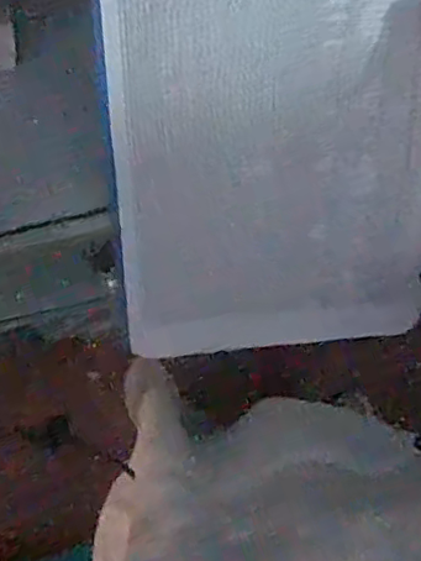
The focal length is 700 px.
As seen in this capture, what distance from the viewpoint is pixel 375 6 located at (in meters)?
0.362

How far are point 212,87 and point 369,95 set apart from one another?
0.091 m

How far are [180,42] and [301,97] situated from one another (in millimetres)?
78

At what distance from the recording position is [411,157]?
0.419 metres

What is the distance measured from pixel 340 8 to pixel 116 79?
127 millimetres

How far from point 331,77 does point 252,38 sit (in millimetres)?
52

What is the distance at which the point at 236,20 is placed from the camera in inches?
14.31

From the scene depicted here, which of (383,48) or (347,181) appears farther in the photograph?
(347,181)

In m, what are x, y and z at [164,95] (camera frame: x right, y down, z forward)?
(-0.026, -0.104, 0.383)

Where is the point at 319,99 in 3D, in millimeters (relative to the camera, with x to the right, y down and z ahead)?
(63, -105, 396)

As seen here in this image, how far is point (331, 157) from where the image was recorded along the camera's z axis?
1.380ft

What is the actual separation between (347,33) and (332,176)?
9.1 cm

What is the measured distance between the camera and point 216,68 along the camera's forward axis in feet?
1.245

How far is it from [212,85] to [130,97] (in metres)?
0.047

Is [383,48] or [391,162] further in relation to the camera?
[391,162]

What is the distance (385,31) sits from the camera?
37.1 cm

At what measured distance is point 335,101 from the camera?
15.65 inches

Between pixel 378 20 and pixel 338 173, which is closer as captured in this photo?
pixel 378 20

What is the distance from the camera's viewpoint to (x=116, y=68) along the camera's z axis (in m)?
0.367

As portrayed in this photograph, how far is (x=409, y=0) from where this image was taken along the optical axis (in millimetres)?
360

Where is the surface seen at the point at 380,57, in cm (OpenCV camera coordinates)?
(9.6, -12.5, 38.1)
